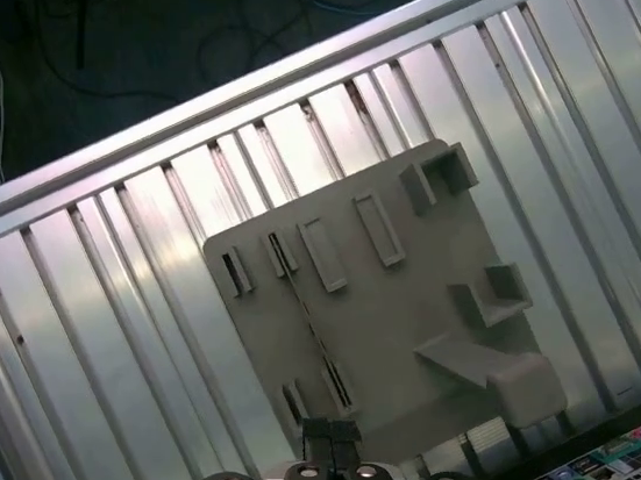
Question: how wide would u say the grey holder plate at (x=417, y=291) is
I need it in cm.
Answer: Looks like 20.2 centimeters.

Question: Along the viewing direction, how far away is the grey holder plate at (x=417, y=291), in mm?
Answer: Estimated at 353 millimeters.

